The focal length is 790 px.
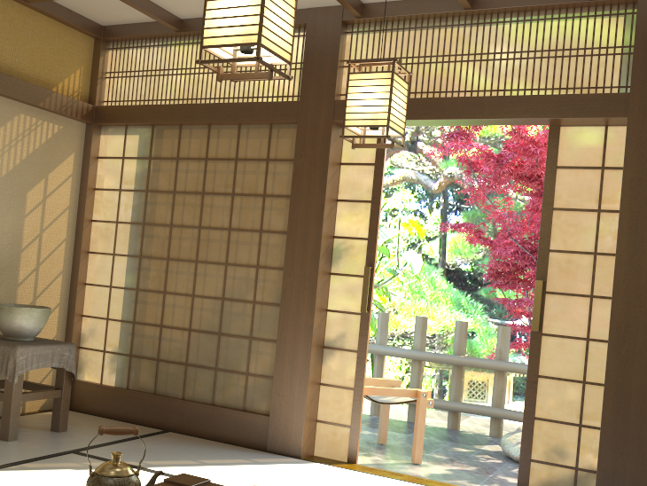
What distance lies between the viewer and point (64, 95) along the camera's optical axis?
5.77m

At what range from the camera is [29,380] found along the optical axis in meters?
5.69

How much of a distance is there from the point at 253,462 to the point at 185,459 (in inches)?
16.5

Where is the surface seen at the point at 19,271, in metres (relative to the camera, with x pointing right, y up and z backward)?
(-2.19, -0.21, -5.55)

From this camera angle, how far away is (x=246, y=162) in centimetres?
557

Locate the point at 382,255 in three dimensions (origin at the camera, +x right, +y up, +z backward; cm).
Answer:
(83, -18, -1119)

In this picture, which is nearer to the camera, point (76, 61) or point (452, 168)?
point (76, 61)

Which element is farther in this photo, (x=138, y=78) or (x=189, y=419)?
(x=138, y=78)

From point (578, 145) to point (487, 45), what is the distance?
32.5 inches

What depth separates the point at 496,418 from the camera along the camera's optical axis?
286 inches

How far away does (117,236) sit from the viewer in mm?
5991

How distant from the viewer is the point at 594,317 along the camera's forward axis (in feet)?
15.2

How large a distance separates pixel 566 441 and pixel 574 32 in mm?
2385

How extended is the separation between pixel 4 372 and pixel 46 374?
1.14 metres

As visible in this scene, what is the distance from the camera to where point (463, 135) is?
8.39m

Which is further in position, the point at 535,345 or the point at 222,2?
the point at 535,345

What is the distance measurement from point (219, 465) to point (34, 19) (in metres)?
3.38

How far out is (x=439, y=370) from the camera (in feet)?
36.1

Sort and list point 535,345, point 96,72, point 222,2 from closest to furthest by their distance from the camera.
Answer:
1. point 222,2
2. point 535,345
3. point 96,72

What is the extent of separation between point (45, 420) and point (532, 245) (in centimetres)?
484

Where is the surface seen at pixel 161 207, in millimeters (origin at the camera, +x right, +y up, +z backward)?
(-1212, 262, -5839)

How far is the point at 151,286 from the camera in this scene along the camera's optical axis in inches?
229

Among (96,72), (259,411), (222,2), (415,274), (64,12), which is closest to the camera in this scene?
(222,2)
